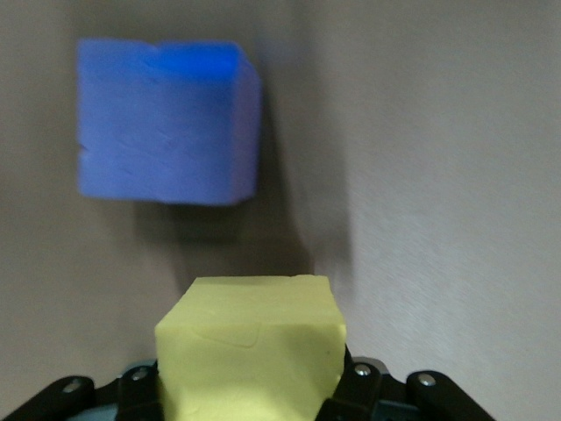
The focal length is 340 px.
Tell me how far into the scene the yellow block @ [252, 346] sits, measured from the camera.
4.0 inches.
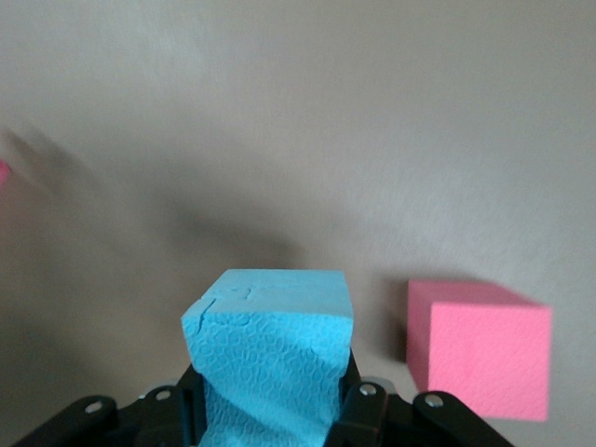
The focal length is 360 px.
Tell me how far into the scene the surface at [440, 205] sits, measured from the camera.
9.3 inches.
